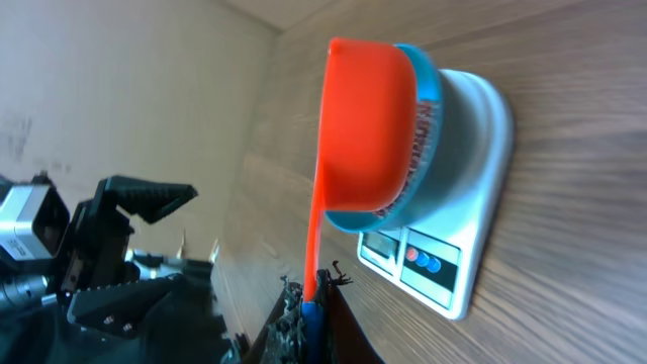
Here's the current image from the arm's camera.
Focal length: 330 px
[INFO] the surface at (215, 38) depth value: 92.5 cm.
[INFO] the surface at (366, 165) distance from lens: 10.0 cm.
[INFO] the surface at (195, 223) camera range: 102.3 cm.
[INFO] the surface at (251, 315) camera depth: 67.9 cm.
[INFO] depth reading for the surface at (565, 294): 22.1 cm.
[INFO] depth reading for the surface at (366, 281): 39.9 cm.
